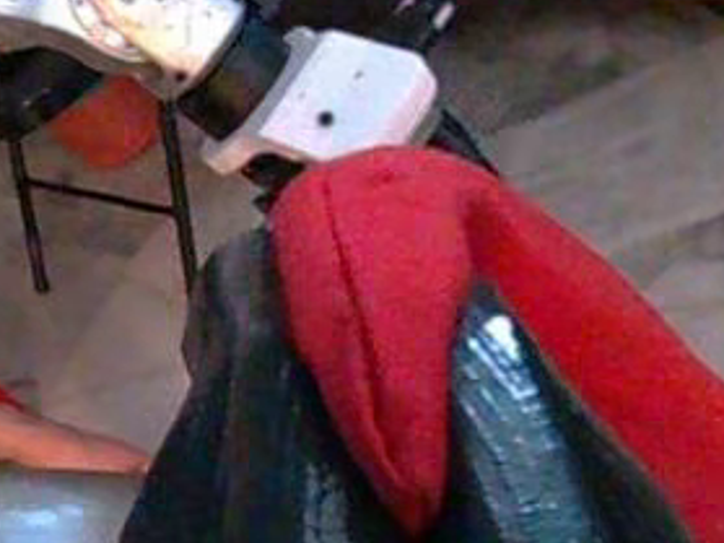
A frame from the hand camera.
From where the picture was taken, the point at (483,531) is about two inches away.
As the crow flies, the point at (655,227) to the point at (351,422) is forty-three inches.
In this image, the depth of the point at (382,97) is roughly fifteen inches.
